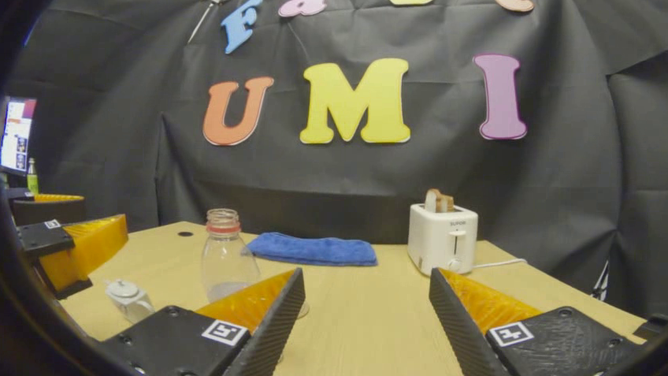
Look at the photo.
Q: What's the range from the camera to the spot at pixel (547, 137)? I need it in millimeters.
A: 589 millimeters
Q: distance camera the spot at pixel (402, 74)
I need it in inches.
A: 29.4 inches
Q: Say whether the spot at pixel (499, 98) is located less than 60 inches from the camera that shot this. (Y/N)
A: Y
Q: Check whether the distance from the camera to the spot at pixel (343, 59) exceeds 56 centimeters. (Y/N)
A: Y
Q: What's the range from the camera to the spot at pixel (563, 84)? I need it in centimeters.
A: 53.6 centimeters
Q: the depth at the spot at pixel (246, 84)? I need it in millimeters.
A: 914 millimeters
